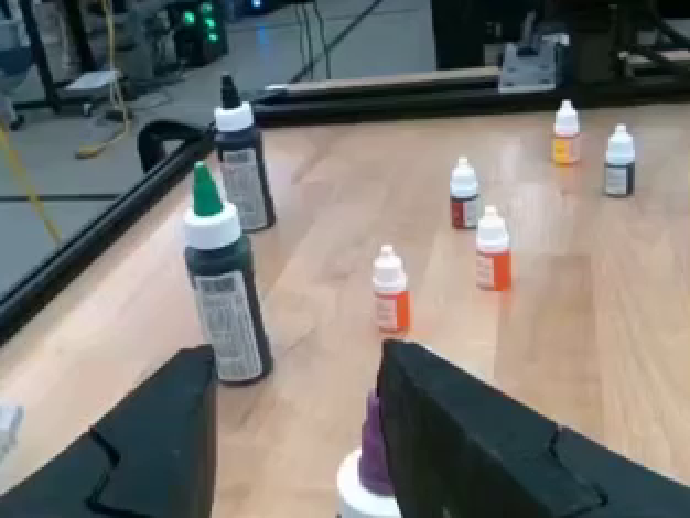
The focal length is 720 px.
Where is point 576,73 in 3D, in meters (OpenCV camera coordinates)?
(0.213, -0.175, 0.707)

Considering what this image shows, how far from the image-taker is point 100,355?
1.380ft

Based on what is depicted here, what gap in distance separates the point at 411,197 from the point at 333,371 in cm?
22.3

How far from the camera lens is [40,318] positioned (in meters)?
0.46

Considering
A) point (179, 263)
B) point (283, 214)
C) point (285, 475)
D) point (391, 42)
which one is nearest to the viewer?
point (285, 475)

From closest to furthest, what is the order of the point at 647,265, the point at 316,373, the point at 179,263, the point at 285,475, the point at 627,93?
the point at 285,475 → the point at 316,373 → the point at 647,265 → the point at 179,263 → the point at 627,93

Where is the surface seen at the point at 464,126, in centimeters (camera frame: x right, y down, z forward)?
(11.0, -12.6, 70.3)

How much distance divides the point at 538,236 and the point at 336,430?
0.718ft

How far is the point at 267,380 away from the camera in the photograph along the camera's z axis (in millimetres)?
387

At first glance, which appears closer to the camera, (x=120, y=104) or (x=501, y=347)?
(x=501, y=347)

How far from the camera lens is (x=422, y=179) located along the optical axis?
605 mm

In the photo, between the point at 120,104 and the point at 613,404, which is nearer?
the point at 613,404

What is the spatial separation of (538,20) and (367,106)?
7.11 inches

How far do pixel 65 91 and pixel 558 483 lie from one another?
4.30m

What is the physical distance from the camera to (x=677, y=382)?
0.36 metres

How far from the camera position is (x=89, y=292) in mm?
493

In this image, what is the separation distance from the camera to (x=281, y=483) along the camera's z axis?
0.32m

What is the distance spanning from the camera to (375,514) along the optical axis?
216 millimetres

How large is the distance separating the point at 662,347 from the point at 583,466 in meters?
0.34

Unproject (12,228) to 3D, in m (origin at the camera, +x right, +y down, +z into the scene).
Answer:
(-1.362, -0.124, 2.745)

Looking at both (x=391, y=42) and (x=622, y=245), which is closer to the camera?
(x=622, y=245)

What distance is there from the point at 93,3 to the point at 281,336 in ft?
12.92

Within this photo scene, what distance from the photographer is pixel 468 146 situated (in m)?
0.66
